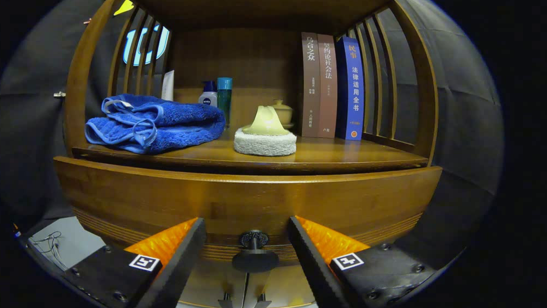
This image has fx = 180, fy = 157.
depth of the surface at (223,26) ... 38.7 cm
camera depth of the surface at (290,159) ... 17.8 cm
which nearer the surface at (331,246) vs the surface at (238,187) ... the surface at (331,246)
